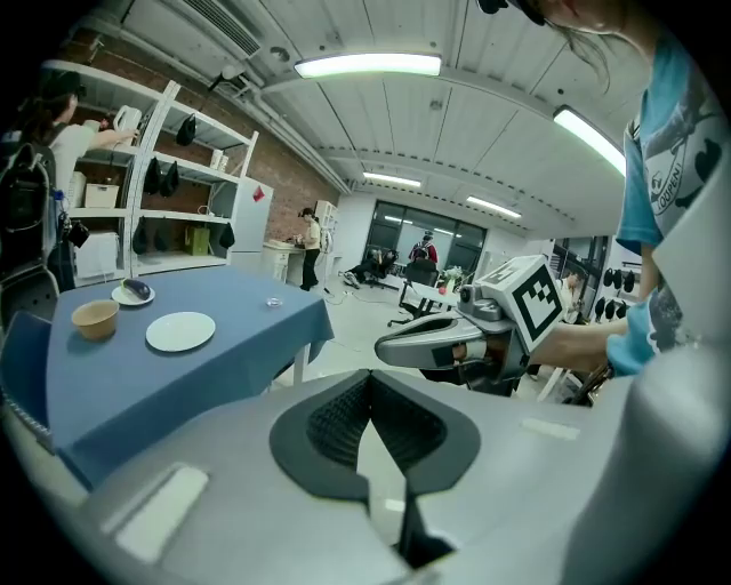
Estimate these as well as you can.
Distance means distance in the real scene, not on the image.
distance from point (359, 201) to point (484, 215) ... 3.65 m.
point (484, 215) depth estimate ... 4.13 m.
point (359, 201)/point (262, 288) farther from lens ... Point (359, 201).
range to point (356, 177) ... 4.19 m.
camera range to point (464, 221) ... 4.31 m.
